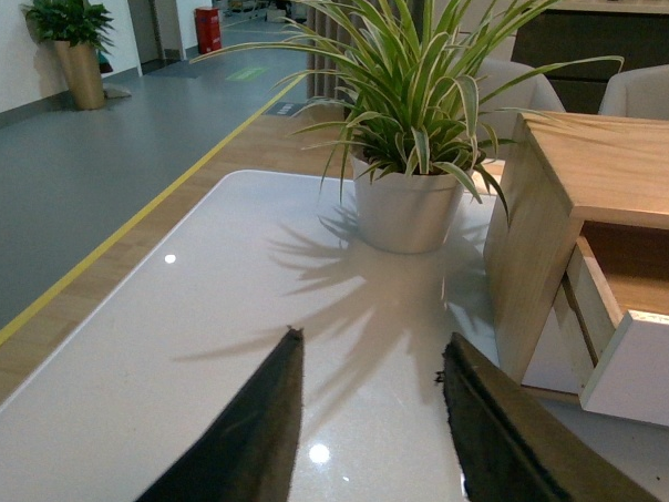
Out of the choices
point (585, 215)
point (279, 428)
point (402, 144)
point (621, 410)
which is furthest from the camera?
point (402, 144)

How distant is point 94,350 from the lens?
47.5cm

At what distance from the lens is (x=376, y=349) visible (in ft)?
1.612

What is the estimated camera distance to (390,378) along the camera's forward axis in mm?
458

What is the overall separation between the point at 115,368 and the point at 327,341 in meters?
0.226

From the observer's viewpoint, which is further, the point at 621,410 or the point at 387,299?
the point at 387,299

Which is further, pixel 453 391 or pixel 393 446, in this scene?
pixel 393 446

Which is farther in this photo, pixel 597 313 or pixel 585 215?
pixel 585 215

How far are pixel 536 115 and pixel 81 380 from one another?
0.580m

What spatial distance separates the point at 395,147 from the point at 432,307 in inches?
8.12

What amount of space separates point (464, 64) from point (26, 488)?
604mm

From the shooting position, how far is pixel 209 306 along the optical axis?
1.785 ft

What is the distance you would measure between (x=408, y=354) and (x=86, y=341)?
1.169 feet

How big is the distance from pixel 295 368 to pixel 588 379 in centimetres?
26.8

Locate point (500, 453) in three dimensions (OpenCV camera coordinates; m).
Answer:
(0.027, 0.033, 0.071)

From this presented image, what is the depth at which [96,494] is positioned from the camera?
0.349 meters

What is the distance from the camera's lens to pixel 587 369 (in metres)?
0.287

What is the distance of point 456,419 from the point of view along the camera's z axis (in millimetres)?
88

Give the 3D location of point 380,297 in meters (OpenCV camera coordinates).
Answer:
(0.059, 0.060, 0.569)

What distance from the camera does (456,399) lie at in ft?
0.287

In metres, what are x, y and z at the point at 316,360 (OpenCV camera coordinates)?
(-0.020, 0.118, 0.475)

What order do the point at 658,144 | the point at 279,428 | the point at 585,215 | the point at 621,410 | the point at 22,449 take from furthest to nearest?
the point at 658,144 → the point at 22,449 → the point at 585,215 → the point at 621,410 → the point at 279,428

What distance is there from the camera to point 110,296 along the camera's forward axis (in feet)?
1.809
